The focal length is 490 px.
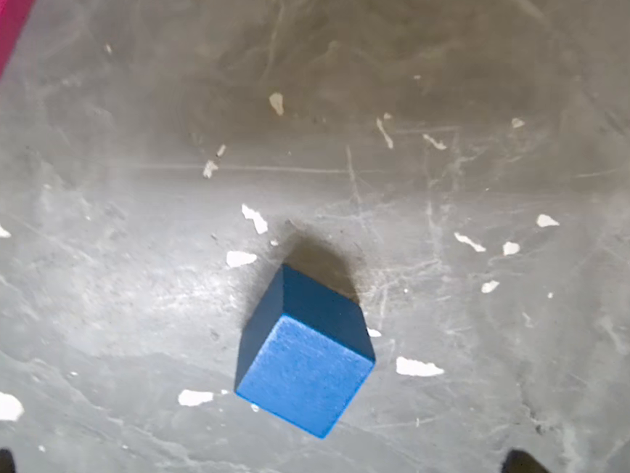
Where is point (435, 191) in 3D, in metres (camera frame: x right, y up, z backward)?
(0.035, 0.013, -0.157)

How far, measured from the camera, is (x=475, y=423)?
18.9cm

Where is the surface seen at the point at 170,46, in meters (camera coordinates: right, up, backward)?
(-0.042, 0.051, -0.133)

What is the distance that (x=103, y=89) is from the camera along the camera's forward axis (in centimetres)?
13.5

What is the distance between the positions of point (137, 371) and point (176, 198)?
6.3 centimetres

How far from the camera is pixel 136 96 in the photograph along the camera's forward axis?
0.449ft

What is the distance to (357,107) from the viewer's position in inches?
5.71

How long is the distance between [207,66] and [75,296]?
0.279 feet

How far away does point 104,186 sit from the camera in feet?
0.48

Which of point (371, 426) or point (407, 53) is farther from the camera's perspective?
point (371, 426)

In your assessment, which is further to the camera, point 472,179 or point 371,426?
point 371,426

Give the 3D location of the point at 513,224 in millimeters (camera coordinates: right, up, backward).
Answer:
(59, 4, -163)

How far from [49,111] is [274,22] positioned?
7.2 cm

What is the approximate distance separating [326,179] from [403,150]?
0.079 feet

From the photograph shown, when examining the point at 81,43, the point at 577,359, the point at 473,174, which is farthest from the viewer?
the point at 577,359

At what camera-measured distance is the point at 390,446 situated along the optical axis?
7.46 inches

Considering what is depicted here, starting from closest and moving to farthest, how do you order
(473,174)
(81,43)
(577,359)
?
(81,43) < (473,174) < (577,359)

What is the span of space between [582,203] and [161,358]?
0.467 ft

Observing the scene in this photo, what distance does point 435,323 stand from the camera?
0.17 meters

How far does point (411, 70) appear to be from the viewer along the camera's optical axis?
0.14m

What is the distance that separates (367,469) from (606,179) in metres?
0.12

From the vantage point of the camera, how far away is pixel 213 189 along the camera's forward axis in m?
0.15

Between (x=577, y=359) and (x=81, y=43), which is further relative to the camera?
(x=577, y=359)
